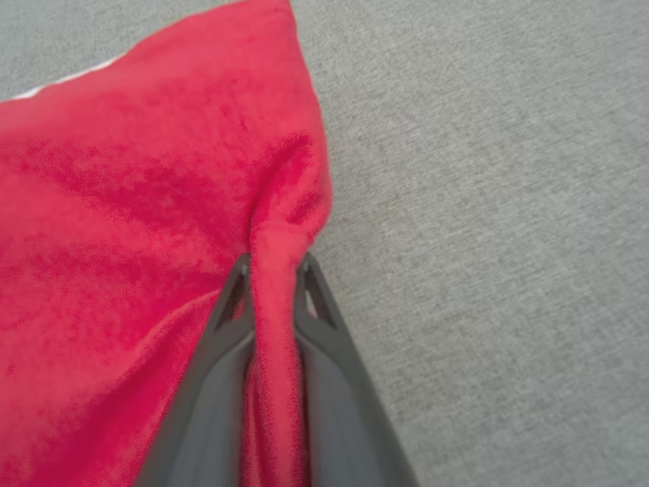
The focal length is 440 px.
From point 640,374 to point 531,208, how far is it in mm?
56

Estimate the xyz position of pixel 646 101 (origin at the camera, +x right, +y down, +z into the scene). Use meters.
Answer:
(0.120, -0.054, 0.179)

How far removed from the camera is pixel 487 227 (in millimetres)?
152

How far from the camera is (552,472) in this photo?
12.2 cm

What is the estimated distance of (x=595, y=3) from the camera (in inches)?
8.13

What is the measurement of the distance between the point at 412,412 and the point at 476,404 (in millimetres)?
18

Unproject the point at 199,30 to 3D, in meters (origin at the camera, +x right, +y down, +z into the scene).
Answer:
(-0.032, -0.055, 0.108)

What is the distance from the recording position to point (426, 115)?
17.3 cm

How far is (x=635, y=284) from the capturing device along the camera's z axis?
0.477 ft

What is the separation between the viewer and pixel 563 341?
0.449 ft

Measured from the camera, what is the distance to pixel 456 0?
205 mm

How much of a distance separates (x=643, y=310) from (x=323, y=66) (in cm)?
14.0

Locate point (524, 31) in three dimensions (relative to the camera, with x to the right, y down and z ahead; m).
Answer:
(0.085, -0.091, 0.196)

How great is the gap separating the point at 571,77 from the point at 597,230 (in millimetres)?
69

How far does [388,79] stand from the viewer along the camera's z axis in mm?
182

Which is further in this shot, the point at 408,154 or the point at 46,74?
the point at 46,74

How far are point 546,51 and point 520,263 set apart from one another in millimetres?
100

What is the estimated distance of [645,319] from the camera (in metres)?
0.14

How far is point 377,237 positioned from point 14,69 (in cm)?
19.1

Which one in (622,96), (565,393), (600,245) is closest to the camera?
(565,393)

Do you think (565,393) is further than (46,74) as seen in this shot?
No

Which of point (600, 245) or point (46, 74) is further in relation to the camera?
point (46, 74)

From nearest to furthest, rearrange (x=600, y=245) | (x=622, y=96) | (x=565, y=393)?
(x=565, y=393), (x=600, y=245), (x=622, y=96)
